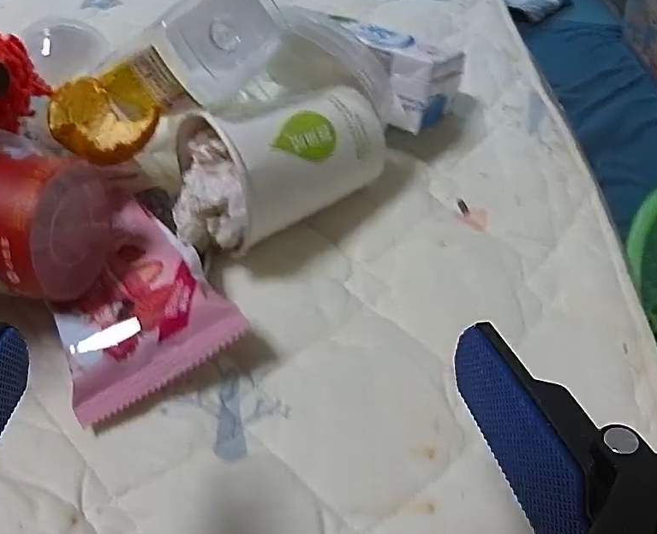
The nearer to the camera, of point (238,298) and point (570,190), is point (238,298).
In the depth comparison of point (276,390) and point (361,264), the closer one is point (276,390).
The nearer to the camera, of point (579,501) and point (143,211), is point (579,501).
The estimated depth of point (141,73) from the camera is 0.214 m.
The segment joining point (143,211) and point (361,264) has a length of 0.106 m.
